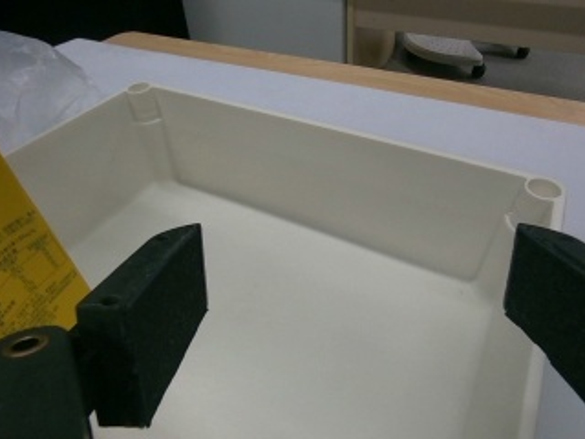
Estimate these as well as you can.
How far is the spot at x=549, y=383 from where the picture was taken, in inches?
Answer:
The camera is 7.6 inches from the spot at x=549, y=383.
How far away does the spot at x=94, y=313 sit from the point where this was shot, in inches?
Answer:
Roughly 2.6 inches.
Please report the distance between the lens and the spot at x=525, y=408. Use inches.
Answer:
Somewhere near 4.5 inches.
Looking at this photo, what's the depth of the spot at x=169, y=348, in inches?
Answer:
Somewhere near 3.2 inches.
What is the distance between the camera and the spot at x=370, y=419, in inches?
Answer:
It's roughly 7.4 inches from the lens.
